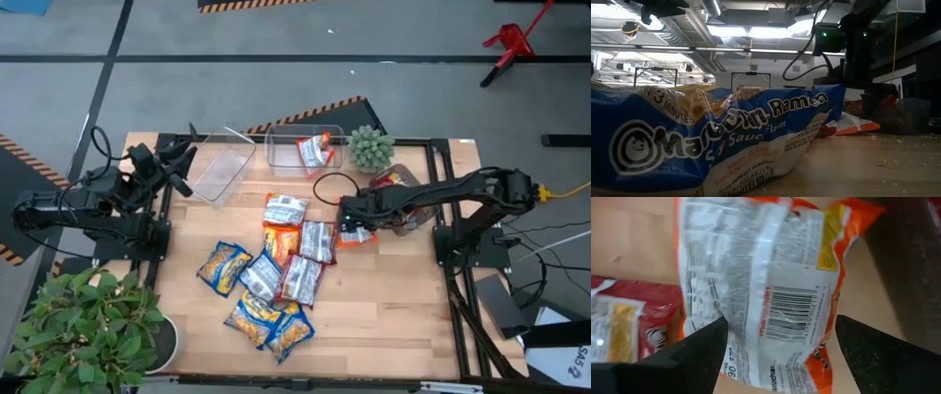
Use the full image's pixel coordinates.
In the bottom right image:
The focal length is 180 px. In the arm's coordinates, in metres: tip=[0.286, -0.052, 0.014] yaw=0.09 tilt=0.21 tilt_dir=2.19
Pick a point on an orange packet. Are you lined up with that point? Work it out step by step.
Orange packet: at (771, 290)
Where the gripper would land: (782, 326)
Gap right in the image ≈ -0.006 m
Gap up in the image ≈ 0.025 m
Image right, in the arm's axes = (cos(yaw), sin(yaw)) = (cos(0.09), sin(0.09)) = (0.996, 0.090)
Image up, in the arm's axes = (-sin(yaw), cos(yaw)) = (-0.090, 0.996)
Move = gap right * image right + gap up * image up = -0.006 * (0.996, 0.090) + 0.025 * (-0.090, 0.996) = (-0.008, 0.024) m
Goal = tip + move = (0.286, -0.052) + (-0.008, 0.024) = (0.278, -0.028) m
Length of the move = sqrt((-0.008)^2 + 0.024^2) = 0.025 m
Lined up (within 0.02 m)? 0.025 >= 0.02, so no
